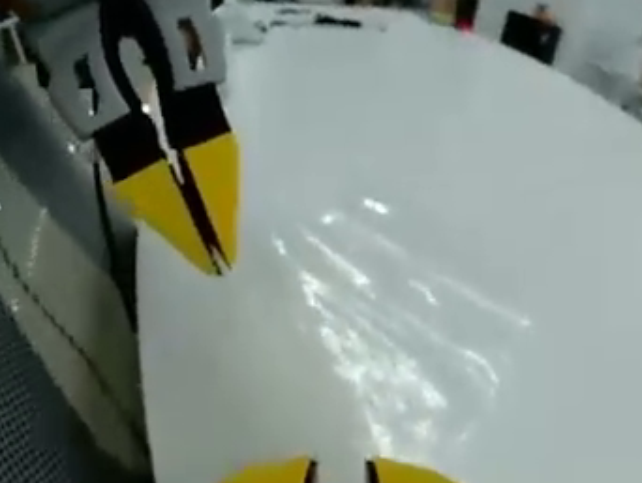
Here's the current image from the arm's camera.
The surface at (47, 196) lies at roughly 21 centimeters from the camera.
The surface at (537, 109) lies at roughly 63 centimeters from the camera.
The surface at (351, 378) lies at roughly 20 centimeters from the camera.
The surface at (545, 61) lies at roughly 211 centimeters from the camera.
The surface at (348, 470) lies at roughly 16 centimeters from the camera.
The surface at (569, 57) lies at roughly 205 centimeters from the camera.
